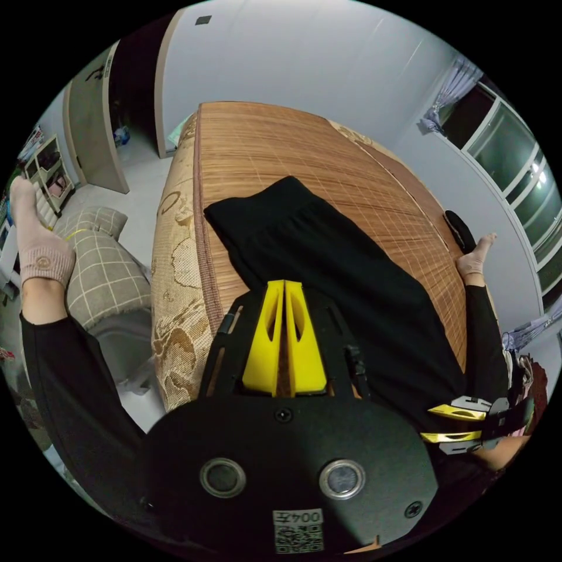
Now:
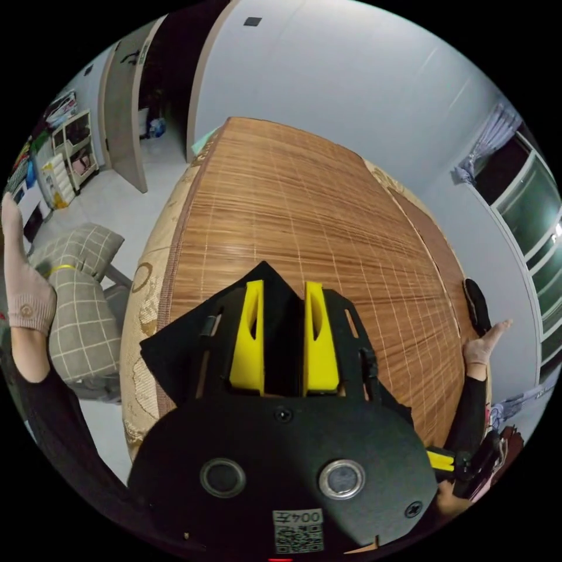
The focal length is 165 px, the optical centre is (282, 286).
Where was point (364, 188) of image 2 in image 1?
[333, 141]
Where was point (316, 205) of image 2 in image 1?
[295, 150]
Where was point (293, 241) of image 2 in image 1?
[284, 169]
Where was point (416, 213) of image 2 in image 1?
[386, 159]
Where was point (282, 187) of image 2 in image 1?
[265, 142]
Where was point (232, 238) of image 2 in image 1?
[239, 169]
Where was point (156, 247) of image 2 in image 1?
[179, 183]
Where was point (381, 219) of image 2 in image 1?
[352, 160]
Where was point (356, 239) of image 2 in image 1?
[333, 170]
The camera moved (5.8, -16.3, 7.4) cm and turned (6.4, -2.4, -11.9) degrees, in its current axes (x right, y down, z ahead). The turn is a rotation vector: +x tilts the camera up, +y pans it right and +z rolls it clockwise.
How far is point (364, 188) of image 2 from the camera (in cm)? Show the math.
Same point in image 1: (333, 141)
Lens distortion: too large to triangulate
Estimated depth ≈ 65.3 cm
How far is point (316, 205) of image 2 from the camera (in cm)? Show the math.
Same point in image 1: (295, 150)
Lens distortion: too large to triangulate
Estimated depth ≈ 42.4 cm
